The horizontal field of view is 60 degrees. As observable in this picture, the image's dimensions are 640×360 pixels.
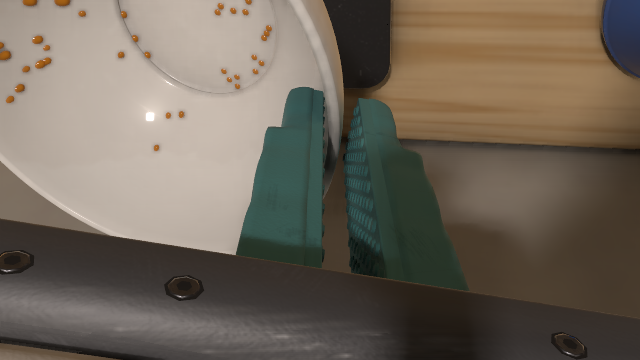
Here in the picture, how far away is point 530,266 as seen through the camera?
343 mm

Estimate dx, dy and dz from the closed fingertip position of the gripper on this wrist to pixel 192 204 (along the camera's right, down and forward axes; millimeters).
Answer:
(-58, 28, 48)

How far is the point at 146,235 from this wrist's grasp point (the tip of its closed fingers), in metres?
0.10

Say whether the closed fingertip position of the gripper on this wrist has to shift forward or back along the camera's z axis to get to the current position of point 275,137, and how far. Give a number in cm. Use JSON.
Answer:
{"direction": "back", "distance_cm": 4.6}

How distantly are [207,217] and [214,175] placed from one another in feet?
0.06

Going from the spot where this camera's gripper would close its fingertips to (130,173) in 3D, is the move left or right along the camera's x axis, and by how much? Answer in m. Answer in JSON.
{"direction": "left", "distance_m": 0.086}

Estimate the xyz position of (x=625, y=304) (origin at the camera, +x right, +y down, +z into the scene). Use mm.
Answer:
(176, 72, 319)

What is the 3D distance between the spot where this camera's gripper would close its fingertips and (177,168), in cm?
8.7

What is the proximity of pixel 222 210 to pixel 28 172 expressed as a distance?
78 mm

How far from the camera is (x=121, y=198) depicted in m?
0.23

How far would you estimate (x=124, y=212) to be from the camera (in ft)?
0.76

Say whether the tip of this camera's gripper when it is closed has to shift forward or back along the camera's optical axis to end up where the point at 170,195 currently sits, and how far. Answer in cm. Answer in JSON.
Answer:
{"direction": "forward", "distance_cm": 5.1}

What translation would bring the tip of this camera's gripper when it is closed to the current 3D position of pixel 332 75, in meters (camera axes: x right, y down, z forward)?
(-0.001, -0.010, -0.037)

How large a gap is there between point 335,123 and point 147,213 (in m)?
0.11

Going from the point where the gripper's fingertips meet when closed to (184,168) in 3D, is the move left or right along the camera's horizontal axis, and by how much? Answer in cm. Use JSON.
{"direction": "left", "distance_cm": 6.4}

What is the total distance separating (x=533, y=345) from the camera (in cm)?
7.1

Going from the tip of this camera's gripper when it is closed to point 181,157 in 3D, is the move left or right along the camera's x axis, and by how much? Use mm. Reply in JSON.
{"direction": "left", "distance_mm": 65}

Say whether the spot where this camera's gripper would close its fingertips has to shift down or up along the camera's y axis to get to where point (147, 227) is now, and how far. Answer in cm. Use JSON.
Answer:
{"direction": "down", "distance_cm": 3.7}

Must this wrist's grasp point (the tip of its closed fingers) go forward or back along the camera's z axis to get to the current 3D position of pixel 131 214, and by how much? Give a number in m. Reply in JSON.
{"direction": "forward", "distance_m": 0.046}

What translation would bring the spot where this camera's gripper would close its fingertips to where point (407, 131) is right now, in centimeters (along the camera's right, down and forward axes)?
(6.3, -2.0, 24.4)
